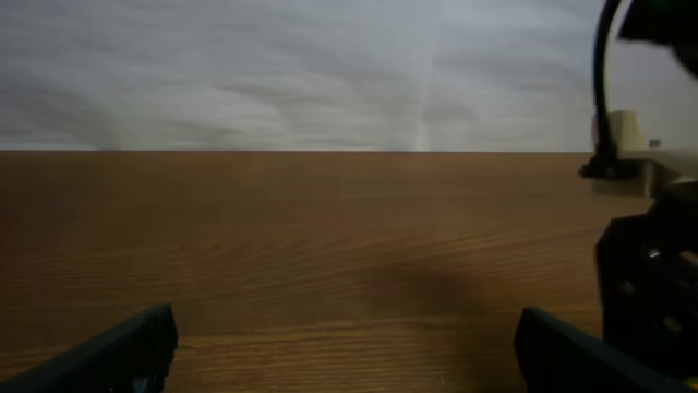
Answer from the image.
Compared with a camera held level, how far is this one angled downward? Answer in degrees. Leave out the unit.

30

